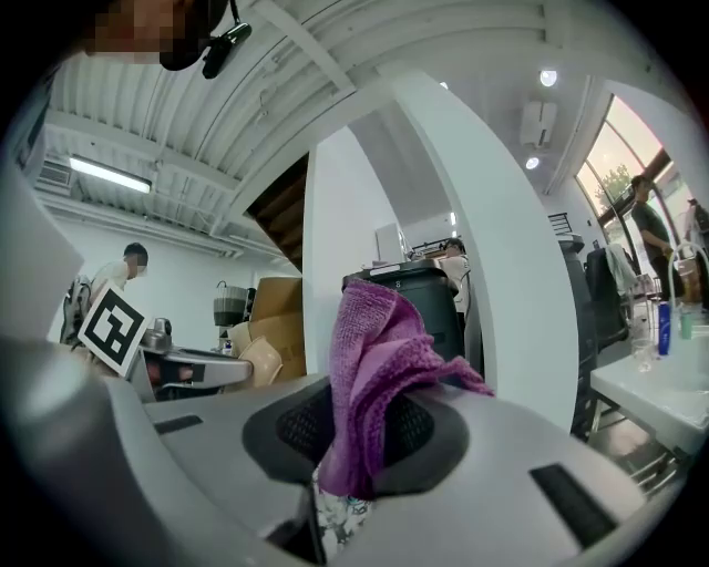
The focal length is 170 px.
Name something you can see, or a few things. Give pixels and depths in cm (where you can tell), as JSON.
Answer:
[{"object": "bowl", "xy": [258, 361]}, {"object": "cloth", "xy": [372, 371], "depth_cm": 7.4}]

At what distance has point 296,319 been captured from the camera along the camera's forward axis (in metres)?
1.033

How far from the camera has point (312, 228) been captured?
3.263ft

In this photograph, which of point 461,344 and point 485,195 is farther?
point 461,344

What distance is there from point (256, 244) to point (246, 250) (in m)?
0.348

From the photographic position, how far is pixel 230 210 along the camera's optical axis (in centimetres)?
178.2

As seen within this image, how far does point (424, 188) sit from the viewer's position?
11.481ft

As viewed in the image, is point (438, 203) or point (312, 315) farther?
point (438, 203)

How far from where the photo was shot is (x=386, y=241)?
1.836m

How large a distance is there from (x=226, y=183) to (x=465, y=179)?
7.674 ft

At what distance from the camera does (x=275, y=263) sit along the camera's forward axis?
3.647 meters

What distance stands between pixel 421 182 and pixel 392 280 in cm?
375.7

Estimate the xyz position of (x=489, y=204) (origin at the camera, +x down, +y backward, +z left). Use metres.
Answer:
(-0.209, -0.327, -0.325)

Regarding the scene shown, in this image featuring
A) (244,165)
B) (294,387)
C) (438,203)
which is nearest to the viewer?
(294,387)

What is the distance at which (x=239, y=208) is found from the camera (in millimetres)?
1789

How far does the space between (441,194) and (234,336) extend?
189.53 inches

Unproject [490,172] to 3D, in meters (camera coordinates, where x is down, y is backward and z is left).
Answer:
(-0.312, -0.324, -0.353)

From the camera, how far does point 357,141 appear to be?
2232mm
